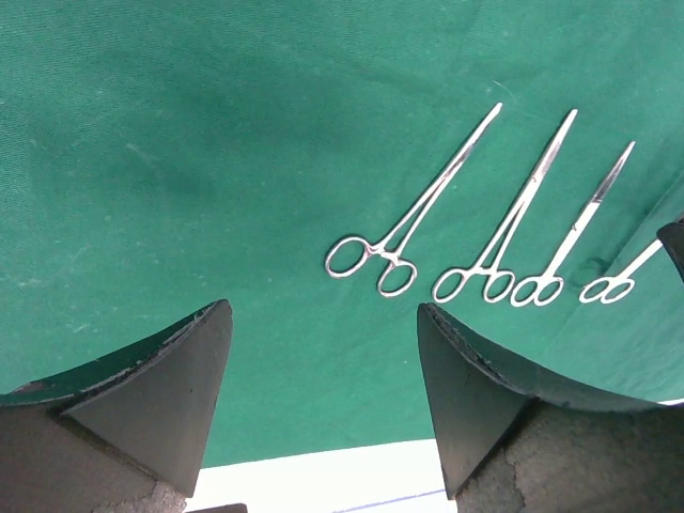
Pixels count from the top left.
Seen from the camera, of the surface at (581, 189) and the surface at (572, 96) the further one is the surface at (581, 189).
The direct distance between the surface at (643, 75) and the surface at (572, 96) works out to 4.9 cm.
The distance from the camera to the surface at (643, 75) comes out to 23.6 cm.
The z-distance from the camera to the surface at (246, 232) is 20.7 cm.
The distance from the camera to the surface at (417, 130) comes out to 20.7 cm.
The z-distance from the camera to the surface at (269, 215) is 20.6 cm.
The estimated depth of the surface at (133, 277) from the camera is 19.9 cm.
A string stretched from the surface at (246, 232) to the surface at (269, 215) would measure 1.4 cm.
